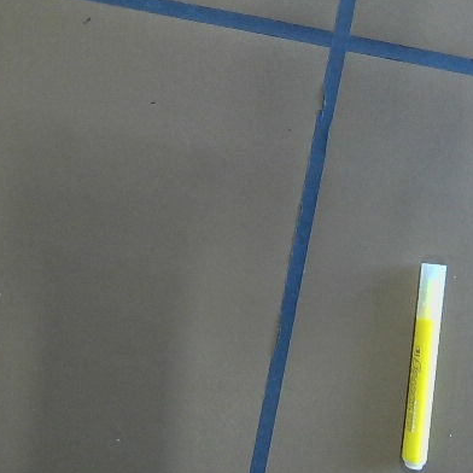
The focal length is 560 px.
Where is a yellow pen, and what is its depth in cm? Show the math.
Pixel: (433, 273)
Edge pixels: (412, 468), (433, 264)
Size in the image = √((433 − 412)² + (468 − 264)²) = 205 px
Physical size ≈ 13.3 cm
Distance from the camera = focal length × physical size ÷ size in the image = 560 × 13.3 ÷ 205 = 36.3 cm
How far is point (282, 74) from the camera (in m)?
0.35
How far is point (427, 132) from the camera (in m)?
0.36
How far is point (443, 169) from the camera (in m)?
0.36
